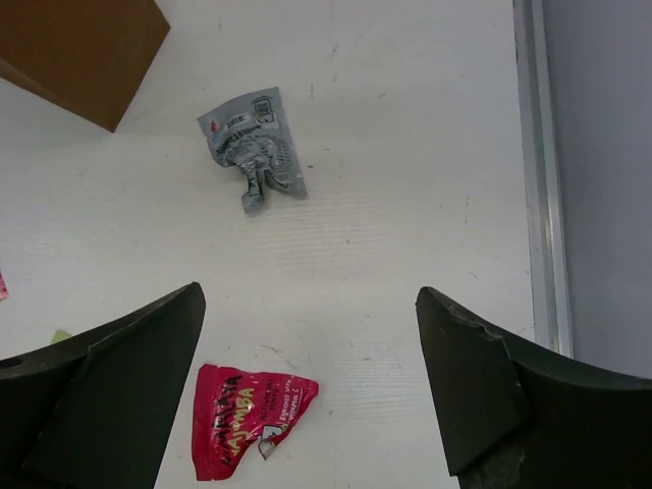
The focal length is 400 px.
The grey packet at column 255, row 148 and the metal rail at column 535, row 153 are 10 inches apart.
From the viewpoint of this photo, the point at column 126, row 350 is 4 inches away.
Along the camera's viewing axis, the metal rail at column 535, row 153 is 14 inches out.
The grey packet at column 255, row 148 is at a depth of 13 inches.
The estimated depth of the point at column 491, row 31 from the camera is 14 inches.
